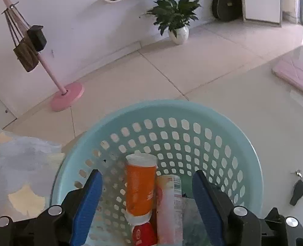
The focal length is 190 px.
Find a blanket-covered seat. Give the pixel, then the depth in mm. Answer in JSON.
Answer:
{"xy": [6, 163], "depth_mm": 195}

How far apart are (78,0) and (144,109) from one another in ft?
5.014

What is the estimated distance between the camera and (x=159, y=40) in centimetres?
181.2

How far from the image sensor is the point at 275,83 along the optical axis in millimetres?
571

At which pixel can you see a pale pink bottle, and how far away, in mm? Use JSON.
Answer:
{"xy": [170, 221], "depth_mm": 290}

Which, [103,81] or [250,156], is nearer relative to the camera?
[250,156]

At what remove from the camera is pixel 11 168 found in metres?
0.190

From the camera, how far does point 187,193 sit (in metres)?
0.358

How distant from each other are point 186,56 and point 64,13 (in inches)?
44.13

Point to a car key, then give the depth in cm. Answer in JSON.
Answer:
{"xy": [298, 190], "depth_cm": 32.7}

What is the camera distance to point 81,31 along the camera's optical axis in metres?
1.450

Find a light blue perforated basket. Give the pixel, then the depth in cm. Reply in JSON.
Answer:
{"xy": [240, 138], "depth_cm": 20.1}

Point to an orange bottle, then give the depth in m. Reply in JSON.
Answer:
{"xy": [140, 190], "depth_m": 0.304}

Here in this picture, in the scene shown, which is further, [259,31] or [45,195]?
[259,31]

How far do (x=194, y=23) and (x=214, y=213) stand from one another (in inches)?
83.33

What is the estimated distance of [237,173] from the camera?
206mm

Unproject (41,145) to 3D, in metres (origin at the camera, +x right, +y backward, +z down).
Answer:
(-0.185, -0.276, 0.036)

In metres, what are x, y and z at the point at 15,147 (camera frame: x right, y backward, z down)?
(-0.207, -0.230, 0.036)

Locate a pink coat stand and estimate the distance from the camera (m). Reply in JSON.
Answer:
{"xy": [67, 94], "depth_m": 1.579}

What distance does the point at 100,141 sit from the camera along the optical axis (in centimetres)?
28.4

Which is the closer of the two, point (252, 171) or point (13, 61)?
point (252, 171)

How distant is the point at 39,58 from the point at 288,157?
5.225 ft

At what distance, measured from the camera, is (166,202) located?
0.310 m
